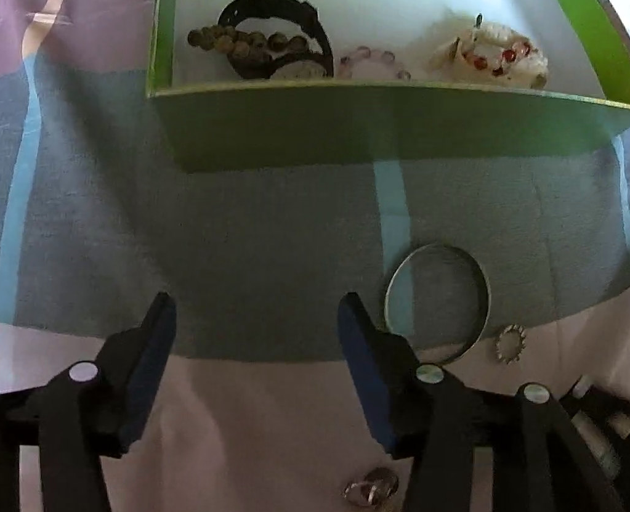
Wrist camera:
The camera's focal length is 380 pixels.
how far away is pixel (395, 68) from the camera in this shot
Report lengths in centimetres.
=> 19.7cm.
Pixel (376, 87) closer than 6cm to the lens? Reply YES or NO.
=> NO.
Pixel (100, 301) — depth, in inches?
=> 6.1in.
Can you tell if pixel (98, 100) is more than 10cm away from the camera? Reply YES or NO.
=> YES.
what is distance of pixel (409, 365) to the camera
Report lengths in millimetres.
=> 89mm.
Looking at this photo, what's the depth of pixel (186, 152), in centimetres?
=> 14.8cm.
